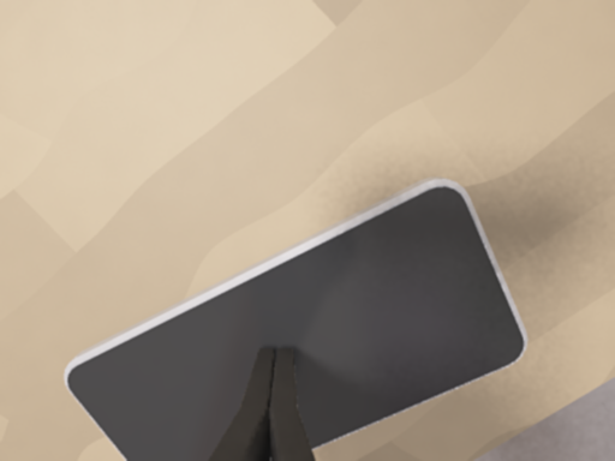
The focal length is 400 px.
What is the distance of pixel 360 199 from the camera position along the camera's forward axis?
13.3 cm

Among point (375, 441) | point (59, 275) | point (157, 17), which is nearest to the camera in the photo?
point (157, 17)

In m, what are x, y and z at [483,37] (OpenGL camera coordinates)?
(0.052, 0.057, -0.120)

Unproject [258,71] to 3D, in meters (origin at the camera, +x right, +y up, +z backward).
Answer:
(-0.015, 0.048, -0.122)

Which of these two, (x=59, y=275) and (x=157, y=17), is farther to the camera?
(x=59, y=275)

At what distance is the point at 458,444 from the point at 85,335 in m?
0.149

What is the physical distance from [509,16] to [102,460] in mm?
215

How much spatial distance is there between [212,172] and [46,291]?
0.074 metres

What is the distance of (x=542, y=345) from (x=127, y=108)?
0.540 ft

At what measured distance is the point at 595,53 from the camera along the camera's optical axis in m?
0.121

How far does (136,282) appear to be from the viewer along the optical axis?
0.463 feet

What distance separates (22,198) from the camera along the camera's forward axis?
0.435ft

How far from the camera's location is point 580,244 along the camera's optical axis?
13.8cm

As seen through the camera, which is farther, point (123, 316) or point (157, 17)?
point (123, 316)

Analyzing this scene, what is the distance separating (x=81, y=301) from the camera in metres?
0.143

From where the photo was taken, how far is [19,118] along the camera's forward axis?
126mm

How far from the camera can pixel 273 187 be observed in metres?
0.132

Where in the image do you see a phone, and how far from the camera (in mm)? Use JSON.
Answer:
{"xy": [345, 321], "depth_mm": 136}
